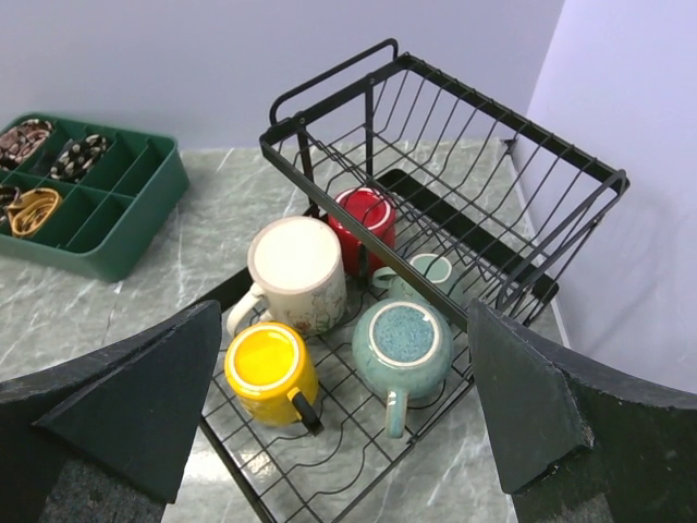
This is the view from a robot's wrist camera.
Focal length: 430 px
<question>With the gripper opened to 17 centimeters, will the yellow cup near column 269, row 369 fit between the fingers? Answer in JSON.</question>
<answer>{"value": true}</answer>
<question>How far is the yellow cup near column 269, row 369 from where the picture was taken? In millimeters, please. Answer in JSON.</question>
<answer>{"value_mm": 414}</answer>
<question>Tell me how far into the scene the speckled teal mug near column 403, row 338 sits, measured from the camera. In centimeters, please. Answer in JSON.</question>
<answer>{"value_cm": 43.0}</answer>
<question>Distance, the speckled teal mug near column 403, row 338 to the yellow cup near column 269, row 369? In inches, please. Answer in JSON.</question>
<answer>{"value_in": 5.3}</answer>
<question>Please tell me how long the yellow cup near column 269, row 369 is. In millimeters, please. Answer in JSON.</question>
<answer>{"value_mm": 112}</answer>
